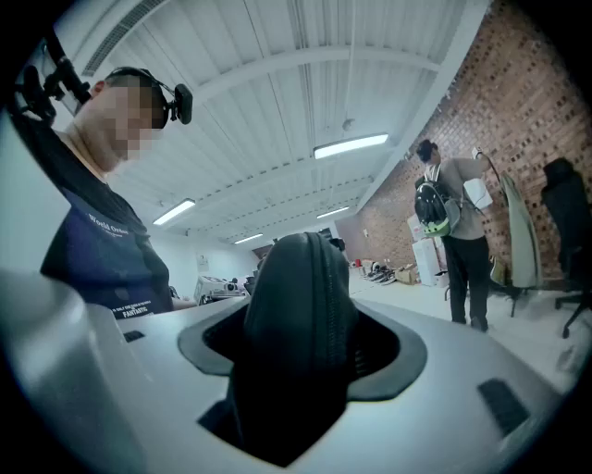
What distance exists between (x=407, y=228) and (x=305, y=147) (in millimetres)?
2787

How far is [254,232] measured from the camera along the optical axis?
564.5 centimetres

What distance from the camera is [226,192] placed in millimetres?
2547

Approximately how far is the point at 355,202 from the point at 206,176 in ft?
16.72

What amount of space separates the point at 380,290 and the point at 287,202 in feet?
10.88

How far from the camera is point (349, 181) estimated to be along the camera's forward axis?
375.8cm

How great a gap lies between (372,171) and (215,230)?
202.16 inches

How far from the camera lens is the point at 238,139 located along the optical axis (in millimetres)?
1638

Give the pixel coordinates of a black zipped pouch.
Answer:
[298, 296]

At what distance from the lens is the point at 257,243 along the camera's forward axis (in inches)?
246.29

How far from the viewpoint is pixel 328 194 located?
3.83 meters

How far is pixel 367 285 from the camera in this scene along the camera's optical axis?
3.55 m

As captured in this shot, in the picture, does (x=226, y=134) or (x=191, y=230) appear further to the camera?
(x=191, y=230)

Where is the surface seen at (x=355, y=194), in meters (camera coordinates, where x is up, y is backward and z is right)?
(1.447, -4.881, 2.115)

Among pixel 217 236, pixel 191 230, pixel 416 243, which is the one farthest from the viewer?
pixel 217 236

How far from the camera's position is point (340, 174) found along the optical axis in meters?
3.29

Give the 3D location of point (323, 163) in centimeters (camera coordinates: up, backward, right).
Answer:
(128.2, -236.6, 44.8)

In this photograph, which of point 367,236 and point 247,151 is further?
point 367,236
